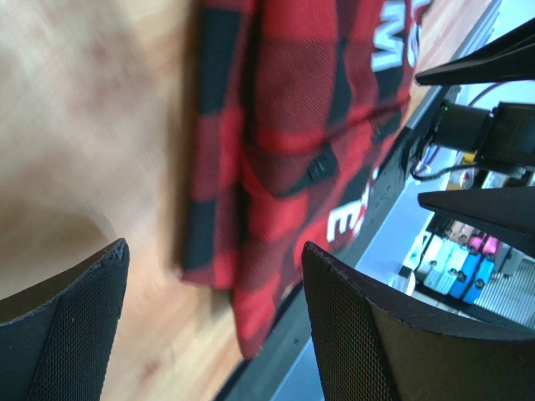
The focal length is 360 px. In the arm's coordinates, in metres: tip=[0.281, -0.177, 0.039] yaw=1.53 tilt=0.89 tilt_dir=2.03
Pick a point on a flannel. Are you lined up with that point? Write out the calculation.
Flannel: at (306, 66)
Where the gripper would land, going straight down: (156, 219)
Gap right in the image ≈ 0.059 m
Gap up in the image ≈ 0.066 m
Image right, in the arm's axes = (cos(yaw), sin(yaw)) = (cos(1.53), sin(1.53)) = (0.041, 0.999)
Image up, in the arm's axes = (-sin(yaw), cos(yaw)) = (-0.999, 0.041)
Move = gap right * image right + gap up * image up = 0.059 * (0.041, 0.999) + 0.066 * (-0.999, 0.041) = (-0.064, 0.062) m
Target = tip + move = (0.281, -0.177) + (-0.064, 0.062) = (0.217, -0.115) m
Distance to move = sqrt((-0.064)^2 + 0.062^2) = 0.089 m
Lined up (within 0.02 m)? 0.089 >= 0.02, so no
